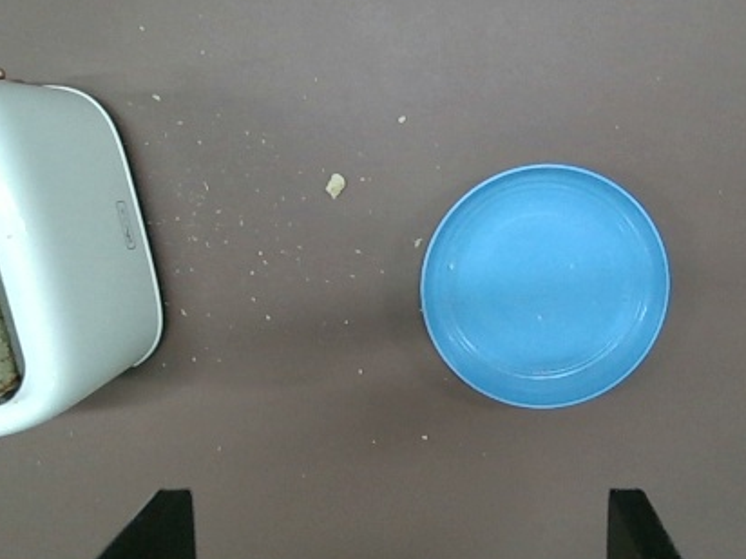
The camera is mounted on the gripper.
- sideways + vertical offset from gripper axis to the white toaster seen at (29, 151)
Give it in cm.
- The gripper should go 24.6 cm left and 9.3 cm up.
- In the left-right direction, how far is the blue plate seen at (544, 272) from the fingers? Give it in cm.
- Roughly 8.8 cm right.
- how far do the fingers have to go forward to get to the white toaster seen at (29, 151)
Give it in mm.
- Approximately 271 mm.
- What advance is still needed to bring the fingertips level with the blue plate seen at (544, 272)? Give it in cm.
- I'd say 41.1 cm.
